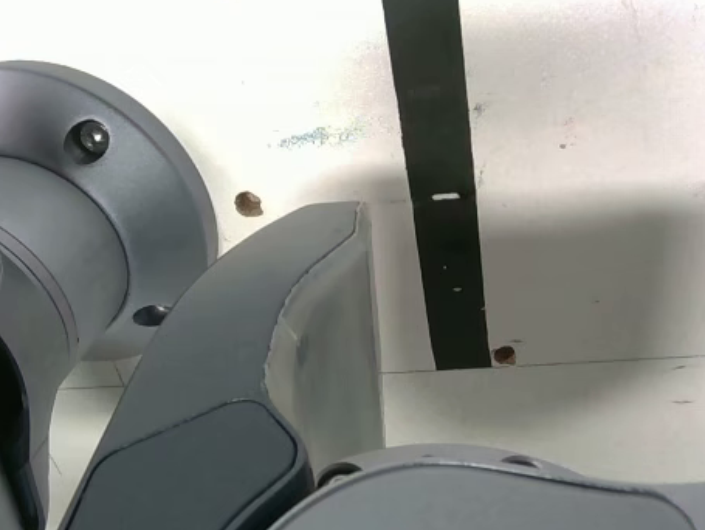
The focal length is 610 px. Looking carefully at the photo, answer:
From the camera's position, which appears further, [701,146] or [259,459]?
[701,146]

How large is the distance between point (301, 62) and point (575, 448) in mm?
175

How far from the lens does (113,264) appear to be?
177 mm

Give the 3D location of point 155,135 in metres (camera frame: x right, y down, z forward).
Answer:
(-0.058, -0.038, 0.180)

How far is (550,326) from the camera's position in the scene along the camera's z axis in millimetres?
206

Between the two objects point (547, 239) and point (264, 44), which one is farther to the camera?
point (547, 239)

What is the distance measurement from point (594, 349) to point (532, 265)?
0.136 ft

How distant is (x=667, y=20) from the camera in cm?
15.5

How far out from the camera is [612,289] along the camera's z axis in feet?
0.644

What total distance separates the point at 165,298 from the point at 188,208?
1.25 inches

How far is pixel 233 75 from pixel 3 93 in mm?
65

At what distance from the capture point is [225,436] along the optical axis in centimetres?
7.0

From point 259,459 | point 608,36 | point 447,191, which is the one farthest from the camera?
point 447,191

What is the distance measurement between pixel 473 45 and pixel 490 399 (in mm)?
127

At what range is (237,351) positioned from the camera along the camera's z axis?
8.1cm

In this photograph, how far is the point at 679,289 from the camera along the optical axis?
194 millimetres

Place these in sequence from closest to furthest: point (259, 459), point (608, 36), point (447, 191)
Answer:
1. point (259, 459)
2. point (608, 36)
3. point (447, 191)

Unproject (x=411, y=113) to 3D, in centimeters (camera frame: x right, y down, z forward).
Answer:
(1.7, -4.4, 17.5)

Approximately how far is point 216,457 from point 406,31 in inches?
5.17

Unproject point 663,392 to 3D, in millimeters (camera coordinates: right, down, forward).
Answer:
(112, 46, 215)

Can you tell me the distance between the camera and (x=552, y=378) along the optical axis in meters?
0.218

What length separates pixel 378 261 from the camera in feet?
0.662

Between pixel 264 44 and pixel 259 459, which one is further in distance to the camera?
pixel 264 44
